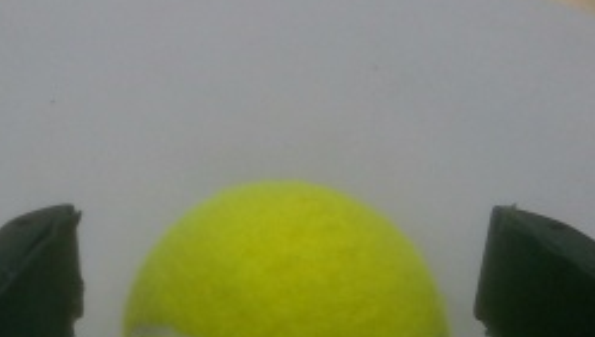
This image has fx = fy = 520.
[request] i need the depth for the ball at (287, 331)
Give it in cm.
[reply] 8 centimetres.
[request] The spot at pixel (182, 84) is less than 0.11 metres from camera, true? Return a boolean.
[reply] False
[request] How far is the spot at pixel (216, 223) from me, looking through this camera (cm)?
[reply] 10 centimetres.
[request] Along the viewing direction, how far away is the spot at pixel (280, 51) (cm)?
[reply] 24 centimetres.
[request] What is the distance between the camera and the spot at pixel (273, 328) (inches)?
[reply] 3 inches.
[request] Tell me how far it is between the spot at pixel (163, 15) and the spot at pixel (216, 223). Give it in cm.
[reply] 19 centimetres.
